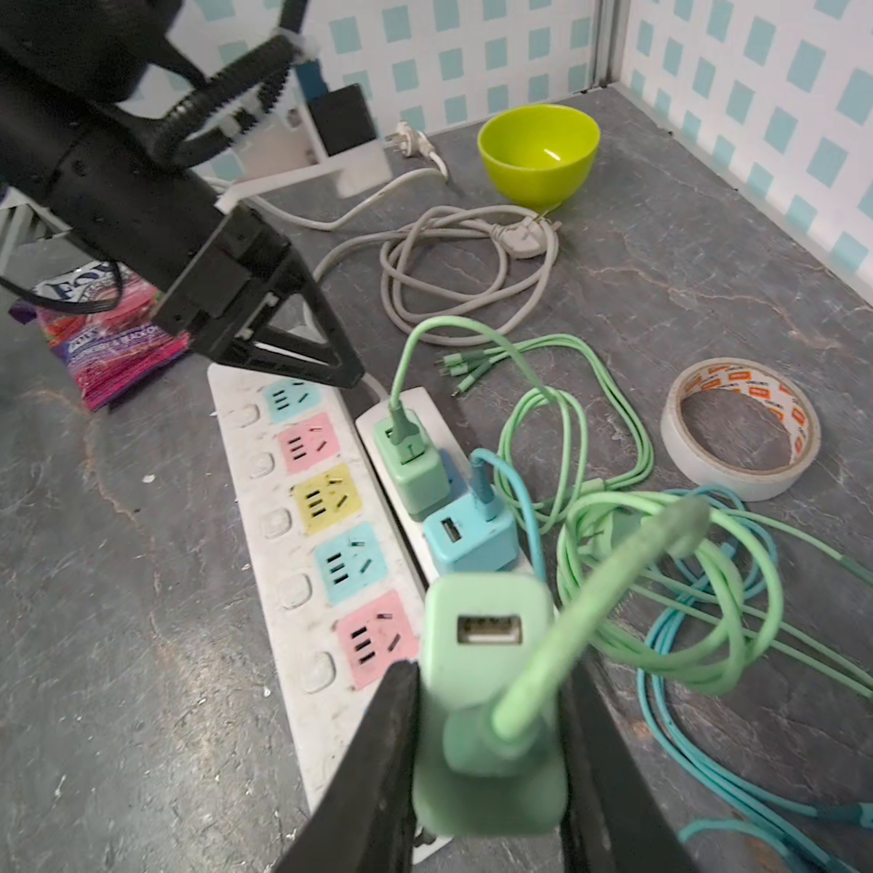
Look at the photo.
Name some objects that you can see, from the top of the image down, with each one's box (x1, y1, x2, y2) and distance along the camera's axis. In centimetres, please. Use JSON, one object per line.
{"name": "yellow-green bowl", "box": [478, 104, 600, 212], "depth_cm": 48.9}
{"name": "white power cord", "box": [314, 204, 559, 347], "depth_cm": 43.3}
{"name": "pink snack packet", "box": [10, 261, 189, 411], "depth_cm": 37.5}
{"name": "masking tape roll", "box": [661, 358, 821, 501], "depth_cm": 32.6}
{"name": "white power strip", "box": [208, 365, 423, 810], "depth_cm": 26.1}
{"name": "white power strip", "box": [356, 387, 533, 586], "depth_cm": 33.1}

